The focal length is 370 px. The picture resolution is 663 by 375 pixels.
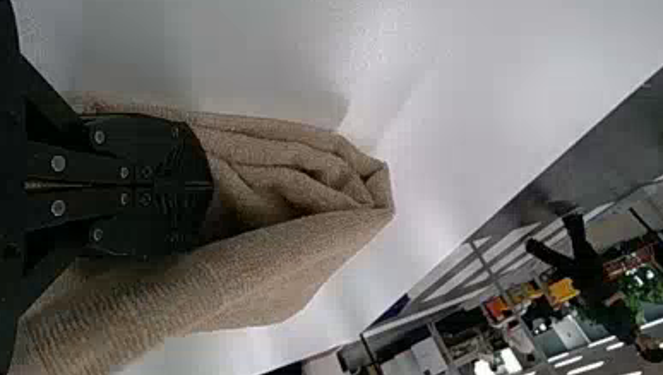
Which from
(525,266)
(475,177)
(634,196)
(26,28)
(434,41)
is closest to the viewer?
(26,28)

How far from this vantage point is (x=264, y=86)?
18.3cm

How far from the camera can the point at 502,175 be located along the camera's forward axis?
1.332ft

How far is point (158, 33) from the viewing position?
14.3cm

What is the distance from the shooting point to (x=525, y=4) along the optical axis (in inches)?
8.04

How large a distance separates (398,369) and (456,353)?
1341 mm

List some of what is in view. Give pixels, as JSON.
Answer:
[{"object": "towel", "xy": [290, 238]}]

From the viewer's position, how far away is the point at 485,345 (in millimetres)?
7927

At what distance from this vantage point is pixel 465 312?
328.56 inches

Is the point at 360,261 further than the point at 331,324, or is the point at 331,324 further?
the point at 331,324

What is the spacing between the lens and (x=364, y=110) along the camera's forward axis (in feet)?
0.740

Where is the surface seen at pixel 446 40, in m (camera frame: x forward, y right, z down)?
(0.204, 0.064, -0.082)

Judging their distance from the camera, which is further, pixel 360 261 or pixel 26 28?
pixel 360 261

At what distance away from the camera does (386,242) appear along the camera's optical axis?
434mm

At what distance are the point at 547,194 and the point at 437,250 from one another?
3.734 m

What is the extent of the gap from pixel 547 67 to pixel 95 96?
0.282 m

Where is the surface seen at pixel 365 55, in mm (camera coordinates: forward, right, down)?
(191, 18, -68)

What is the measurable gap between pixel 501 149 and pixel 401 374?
29.780ft
